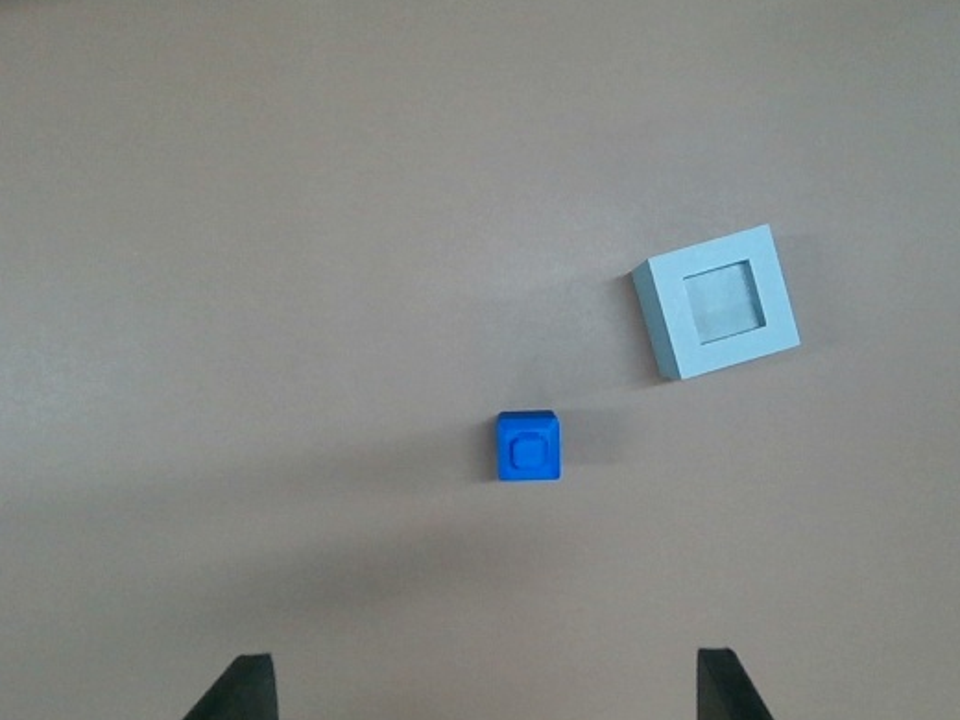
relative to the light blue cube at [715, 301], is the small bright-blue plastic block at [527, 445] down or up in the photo down
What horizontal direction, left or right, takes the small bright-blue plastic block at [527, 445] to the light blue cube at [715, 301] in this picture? right
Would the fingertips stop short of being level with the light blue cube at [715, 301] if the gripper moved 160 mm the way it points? yes
